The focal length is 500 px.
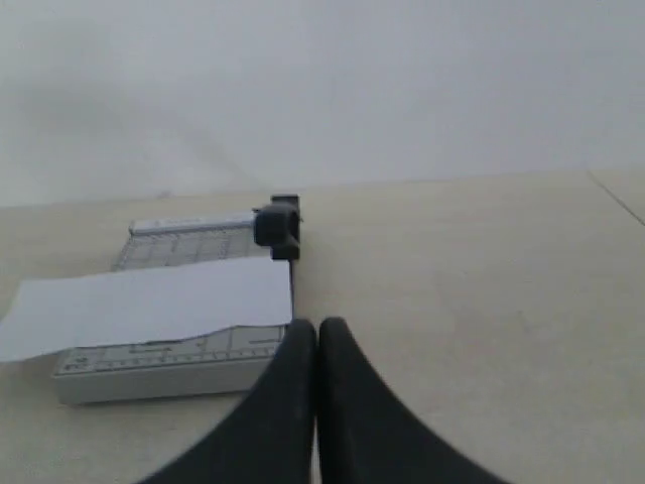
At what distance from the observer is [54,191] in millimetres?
721

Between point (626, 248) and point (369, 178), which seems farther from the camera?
point (369, 178)

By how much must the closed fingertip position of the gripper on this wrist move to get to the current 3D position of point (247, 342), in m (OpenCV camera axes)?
(-0.057, 0.070, 0.284)

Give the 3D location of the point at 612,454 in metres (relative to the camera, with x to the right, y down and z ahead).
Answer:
(0.200, 0.163, 0.341)

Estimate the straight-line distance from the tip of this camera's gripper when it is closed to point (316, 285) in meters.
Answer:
0.402

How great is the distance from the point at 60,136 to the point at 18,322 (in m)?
0.312

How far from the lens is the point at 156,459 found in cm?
36.2

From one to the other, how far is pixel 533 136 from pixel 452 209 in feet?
0.503

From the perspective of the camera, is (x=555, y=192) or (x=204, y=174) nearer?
(x=555, y=192)

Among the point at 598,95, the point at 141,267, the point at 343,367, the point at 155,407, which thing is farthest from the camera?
the point at 598,95

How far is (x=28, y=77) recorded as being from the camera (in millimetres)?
628

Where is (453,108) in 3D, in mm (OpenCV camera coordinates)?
(174, -136, 642)

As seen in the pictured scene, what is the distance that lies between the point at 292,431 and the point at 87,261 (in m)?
0.584

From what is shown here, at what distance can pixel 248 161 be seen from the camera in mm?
691

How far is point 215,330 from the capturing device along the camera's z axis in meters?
0.419

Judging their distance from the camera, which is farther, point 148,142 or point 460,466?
point 148,142

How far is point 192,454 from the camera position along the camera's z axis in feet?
0.215

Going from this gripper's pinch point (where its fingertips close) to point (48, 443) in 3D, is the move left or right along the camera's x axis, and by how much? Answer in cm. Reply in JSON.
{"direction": "left", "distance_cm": 20.2}

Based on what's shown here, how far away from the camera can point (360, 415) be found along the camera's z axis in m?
0.077

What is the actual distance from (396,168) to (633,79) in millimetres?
306

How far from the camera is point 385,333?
1.494ft

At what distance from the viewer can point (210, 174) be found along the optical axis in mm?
704

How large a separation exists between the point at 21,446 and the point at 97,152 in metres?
0.410

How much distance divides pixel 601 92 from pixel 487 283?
31.3 centimetres

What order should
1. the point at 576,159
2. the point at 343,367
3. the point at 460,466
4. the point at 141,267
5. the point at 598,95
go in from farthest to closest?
the point at 576,159 → the point at 598,95 → the point at 141,267 → the point at 343,367 → the point at 460,466

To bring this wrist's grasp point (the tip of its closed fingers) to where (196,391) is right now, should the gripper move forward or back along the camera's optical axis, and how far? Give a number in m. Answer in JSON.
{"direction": "forward", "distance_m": 0.279}

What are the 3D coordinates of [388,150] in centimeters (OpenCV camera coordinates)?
(9.7, -8.6, 67.9)
